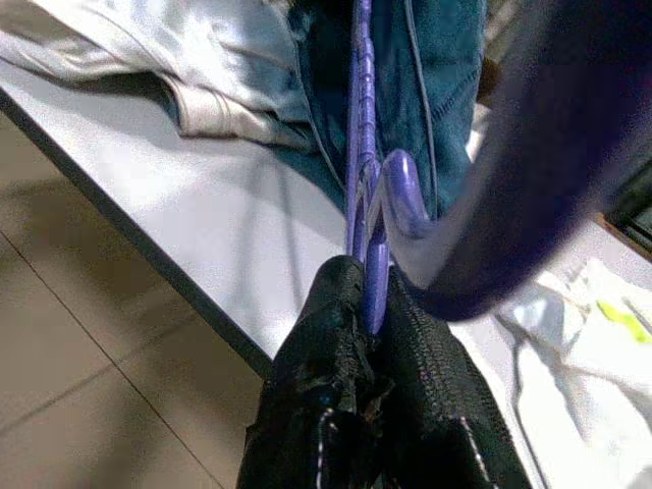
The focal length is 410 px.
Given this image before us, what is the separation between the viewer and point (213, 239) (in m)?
0.242

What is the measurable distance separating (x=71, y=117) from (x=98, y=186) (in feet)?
0.211

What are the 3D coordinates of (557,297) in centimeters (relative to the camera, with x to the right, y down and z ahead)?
(16.5, 4.0, 29.3)

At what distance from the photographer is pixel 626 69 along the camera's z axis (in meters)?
0.052

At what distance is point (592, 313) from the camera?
27.8cm

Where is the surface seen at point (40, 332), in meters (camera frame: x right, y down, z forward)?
(-0.577, 0.182, 0.813)

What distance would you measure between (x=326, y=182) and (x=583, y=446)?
24.9cm

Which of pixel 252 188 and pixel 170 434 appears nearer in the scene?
pixel 252 188

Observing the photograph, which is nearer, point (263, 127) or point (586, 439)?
point (586, 439)

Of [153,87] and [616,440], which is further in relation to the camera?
[153,87]

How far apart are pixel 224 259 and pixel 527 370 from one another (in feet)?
0.702

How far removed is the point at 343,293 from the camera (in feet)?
0.238

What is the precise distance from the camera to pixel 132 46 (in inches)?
10.48

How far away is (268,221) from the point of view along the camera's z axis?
0.275m

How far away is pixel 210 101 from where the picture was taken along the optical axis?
29.2 cm

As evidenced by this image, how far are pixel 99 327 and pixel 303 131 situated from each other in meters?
0.743

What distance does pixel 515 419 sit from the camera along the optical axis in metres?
0.247
